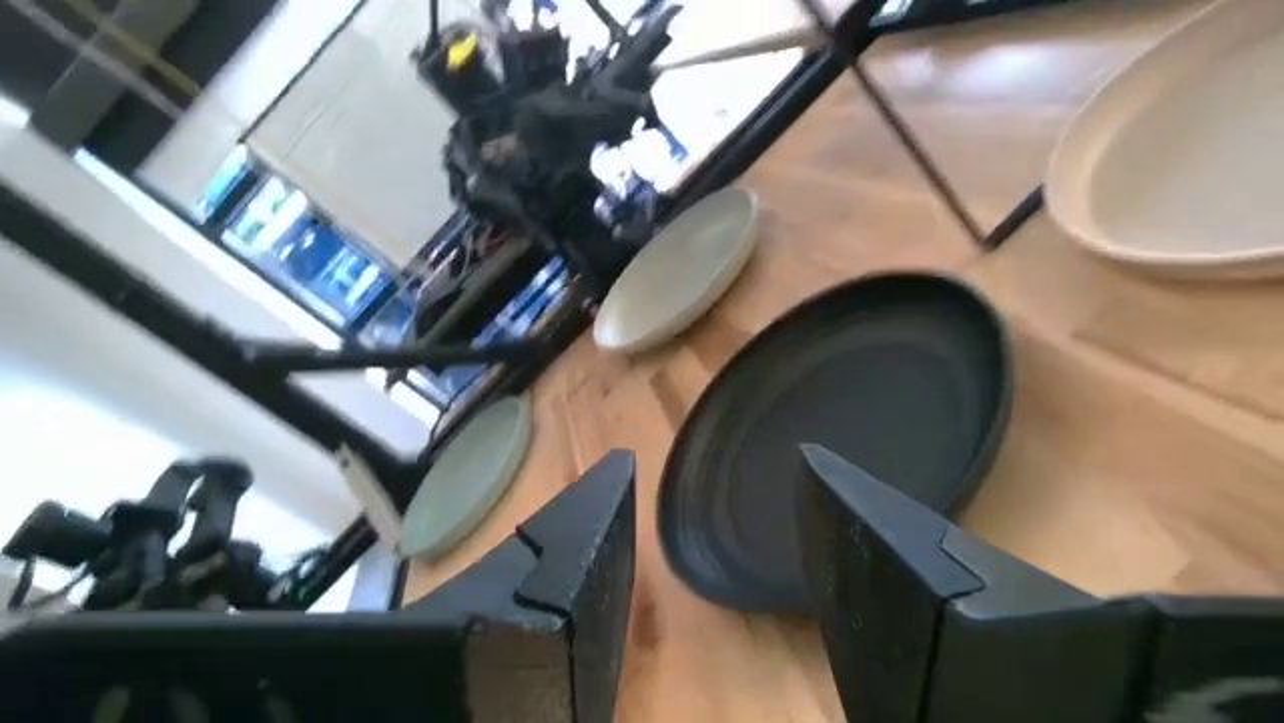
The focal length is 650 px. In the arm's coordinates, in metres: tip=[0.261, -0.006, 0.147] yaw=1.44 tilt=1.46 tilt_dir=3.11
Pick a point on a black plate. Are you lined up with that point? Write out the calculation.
Black plate: pixel (853, 434)
Where the gripper would land, going straight down: below the image
Error right in the image ≈ -0.018 m
Error up in the image ≈ 0.182 m
Image right, in the arm's axes = (cos(yaw), sin(yaw)) = (cos(1.44), sin(1.44)) = (0.130, 0.991)
Image up, in the arm's axes = (-sin(yaw), cos(yaw)) = (-0.991, 0.130)
Move = error right × image right + error up × image up = -0.018 × (0.130, 0.991) + 0.182 × (-0.991, 0.130) = (-0.183, 0.006) m
Target = tip + move = (0.261, -0.006) + (-0.183, 0.006) = (0.078, 0.000) m
Distance to move = √((-0.183)² + 0.006²) = 0.183 m
Lined up (within 0.02 m)? 0.183 ≥ 0.02, so no
